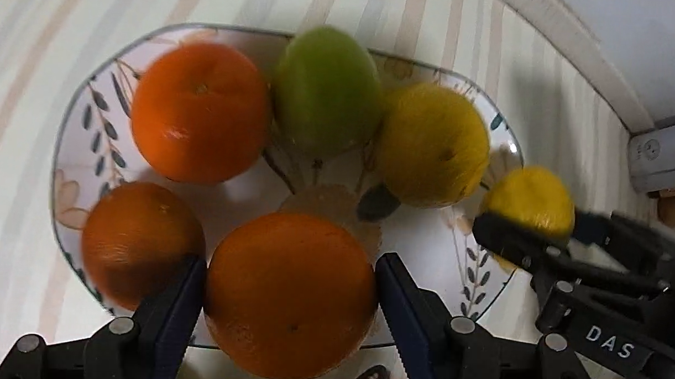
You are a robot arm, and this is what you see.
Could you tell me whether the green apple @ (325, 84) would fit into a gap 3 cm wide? No.
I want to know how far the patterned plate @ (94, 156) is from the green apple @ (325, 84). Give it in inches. 4.7 in.
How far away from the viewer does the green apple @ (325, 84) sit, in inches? 5.3 in.
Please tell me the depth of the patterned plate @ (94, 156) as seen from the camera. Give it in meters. 0.153 m.
